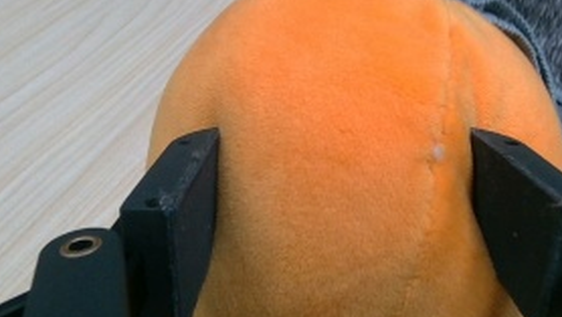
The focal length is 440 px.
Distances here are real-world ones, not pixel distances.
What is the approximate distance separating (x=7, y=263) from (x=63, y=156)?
0.055 m

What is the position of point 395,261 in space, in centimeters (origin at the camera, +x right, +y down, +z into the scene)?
(2.1, 1.9, 8.0)

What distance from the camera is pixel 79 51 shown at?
0.271m

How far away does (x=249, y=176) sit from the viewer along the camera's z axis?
0.285 feet

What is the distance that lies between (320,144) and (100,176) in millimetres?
150

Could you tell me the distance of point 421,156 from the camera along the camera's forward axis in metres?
0.083

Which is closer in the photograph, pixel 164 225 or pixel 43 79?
pixel 164 225

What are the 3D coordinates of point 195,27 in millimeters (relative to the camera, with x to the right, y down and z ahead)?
(-55, -85, 281)

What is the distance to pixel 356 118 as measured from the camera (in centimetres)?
8.4

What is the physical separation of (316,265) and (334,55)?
4.2cm

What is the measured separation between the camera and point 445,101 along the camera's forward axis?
0.282 feet

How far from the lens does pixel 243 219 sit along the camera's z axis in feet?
0.282

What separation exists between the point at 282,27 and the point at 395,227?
4.9cm

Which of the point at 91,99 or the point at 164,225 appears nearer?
the point at 164,225

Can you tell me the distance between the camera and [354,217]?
0.081 metres

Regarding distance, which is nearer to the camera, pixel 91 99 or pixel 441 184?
pixel 441 184

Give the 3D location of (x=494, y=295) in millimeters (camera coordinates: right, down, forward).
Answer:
(41, 26, 83)

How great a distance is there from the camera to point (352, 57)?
89mm

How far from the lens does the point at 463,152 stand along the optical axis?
0.283 feet

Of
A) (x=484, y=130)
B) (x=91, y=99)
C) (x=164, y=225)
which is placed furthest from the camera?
(x=91, y=99)

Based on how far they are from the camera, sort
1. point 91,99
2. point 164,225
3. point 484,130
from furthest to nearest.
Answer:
point 91,99, point 484,130, point 164,225

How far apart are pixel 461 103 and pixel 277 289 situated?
5.2cm
